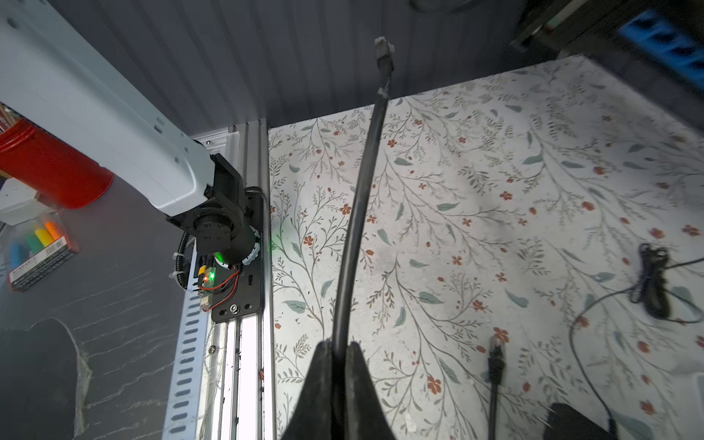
### Camera-to-surface at (65, 261) range (cm)?
42.6

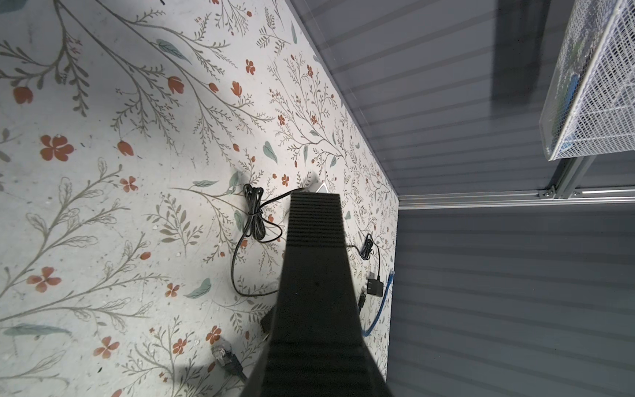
### Camera-to-surface at (483, 128) range (cm)?
58.8

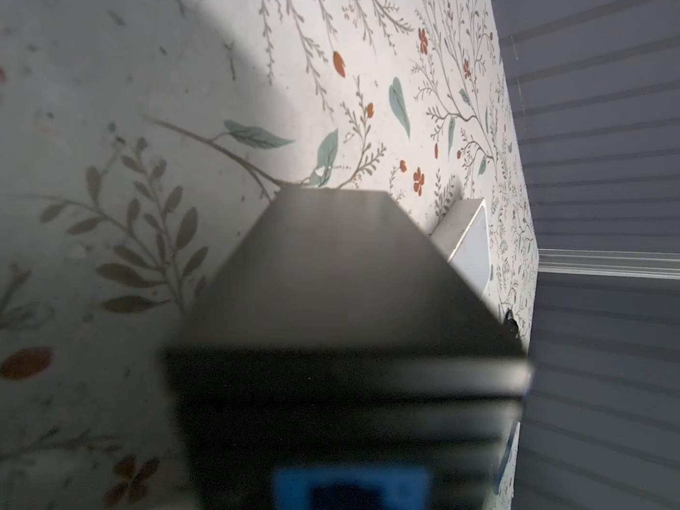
### Camera-to-surface at (562, 338) range (cm)?
71.1

